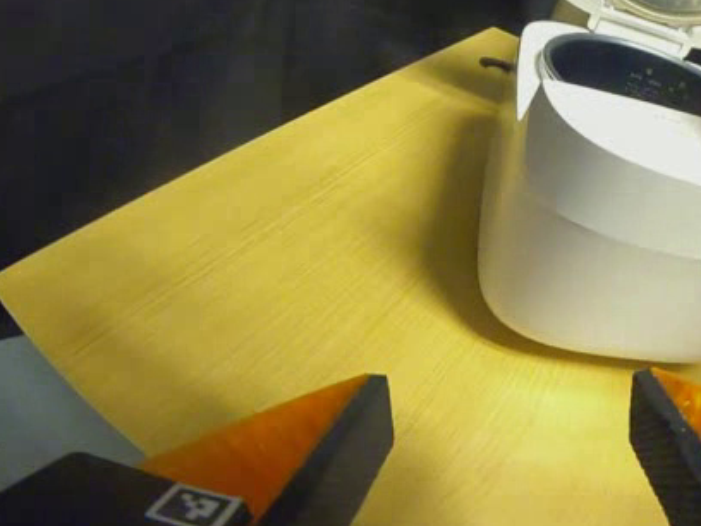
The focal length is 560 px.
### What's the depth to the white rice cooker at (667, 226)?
9.2 in

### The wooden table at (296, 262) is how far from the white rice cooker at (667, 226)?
9.3 in

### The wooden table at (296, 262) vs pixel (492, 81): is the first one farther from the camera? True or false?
false

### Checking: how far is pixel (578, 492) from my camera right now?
10.5 in

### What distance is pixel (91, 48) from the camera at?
27.1 in

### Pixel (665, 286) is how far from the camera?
10.3 in

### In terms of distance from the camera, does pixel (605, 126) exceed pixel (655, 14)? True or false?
false

